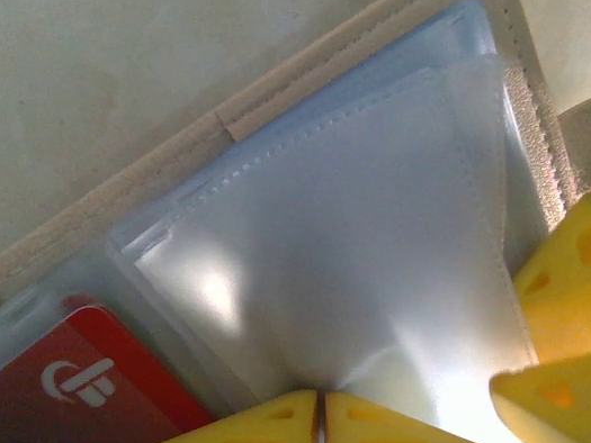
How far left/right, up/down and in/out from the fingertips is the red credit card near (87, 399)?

38 millimetres to the left, then 19 millimetres up, then 16 millimetres back

